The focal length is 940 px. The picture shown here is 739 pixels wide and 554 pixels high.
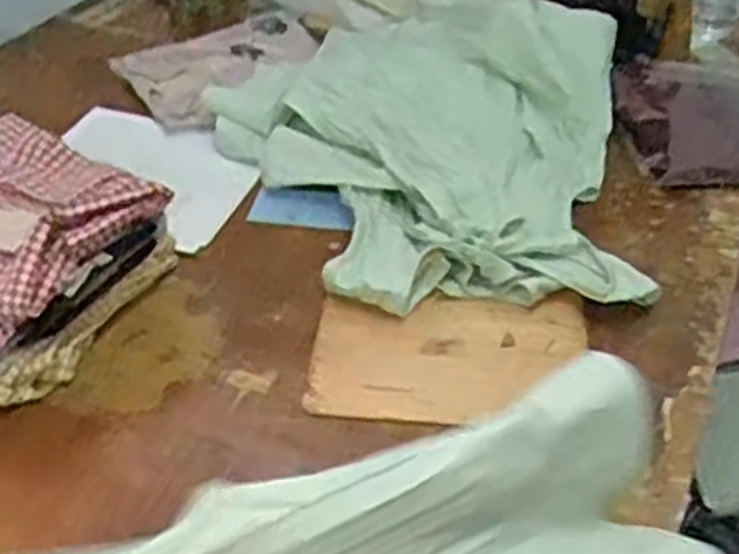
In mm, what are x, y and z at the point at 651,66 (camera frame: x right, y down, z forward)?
(409, -305, 1356)

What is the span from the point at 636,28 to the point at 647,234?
16.75 inches

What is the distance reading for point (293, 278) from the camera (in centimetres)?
107.0

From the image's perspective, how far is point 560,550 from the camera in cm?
63.9

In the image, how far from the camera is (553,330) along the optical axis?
3.306 feet

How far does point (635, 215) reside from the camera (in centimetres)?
114.7

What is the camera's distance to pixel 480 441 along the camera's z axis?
1.994 feet

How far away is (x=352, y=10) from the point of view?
163.4cm

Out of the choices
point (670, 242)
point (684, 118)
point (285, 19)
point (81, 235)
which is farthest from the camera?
point (285, 19)

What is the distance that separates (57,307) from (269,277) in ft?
0.818

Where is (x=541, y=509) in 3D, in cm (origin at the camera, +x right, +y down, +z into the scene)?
(11.8, 15.9, 64.0)

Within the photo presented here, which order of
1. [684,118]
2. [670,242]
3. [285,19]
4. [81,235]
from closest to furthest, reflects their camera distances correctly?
1. [81,235]
2. [670,242]
3. [684,118]
4. [285,19]

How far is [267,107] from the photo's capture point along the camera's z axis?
4.069 feet

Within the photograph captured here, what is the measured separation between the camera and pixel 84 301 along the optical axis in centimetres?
95.4

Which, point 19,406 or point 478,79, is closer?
point 19,406

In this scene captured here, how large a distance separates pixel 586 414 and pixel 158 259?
0.550 meters

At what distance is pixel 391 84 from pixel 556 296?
1.297ft

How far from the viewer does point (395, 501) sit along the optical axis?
0.569 m

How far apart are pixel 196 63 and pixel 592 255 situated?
2.354 feet

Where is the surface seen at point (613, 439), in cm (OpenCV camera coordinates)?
(18.1, 12.1, 69.4)

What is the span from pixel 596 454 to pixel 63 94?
3.387 ft

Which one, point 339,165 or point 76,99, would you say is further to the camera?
point 76,99

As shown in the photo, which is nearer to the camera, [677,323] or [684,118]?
[677,323]
